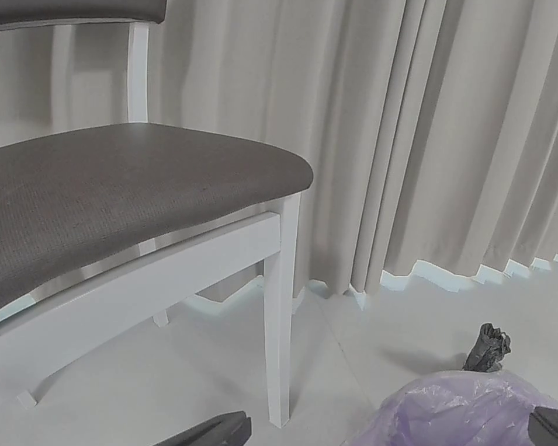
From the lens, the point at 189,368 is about 57.4 centimetres away.
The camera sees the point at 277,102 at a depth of 64.2 centimetres.
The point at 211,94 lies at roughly 55.8 centimetres from the camera.
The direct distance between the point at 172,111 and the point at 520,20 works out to 89.3 centimetres.
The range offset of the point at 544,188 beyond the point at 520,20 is 25.9 centimetres.
